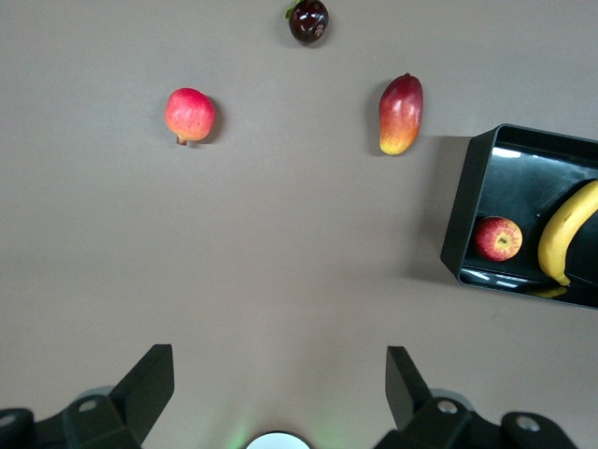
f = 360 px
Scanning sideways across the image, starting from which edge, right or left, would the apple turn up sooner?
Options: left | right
right
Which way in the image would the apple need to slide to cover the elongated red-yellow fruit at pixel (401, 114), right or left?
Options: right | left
left
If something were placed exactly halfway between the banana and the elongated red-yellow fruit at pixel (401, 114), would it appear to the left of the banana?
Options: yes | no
yes
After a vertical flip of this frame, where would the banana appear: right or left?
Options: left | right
right
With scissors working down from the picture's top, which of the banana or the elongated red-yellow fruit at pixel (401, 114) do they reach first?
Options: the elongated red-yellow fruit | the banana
the elongated red-yellow fruit
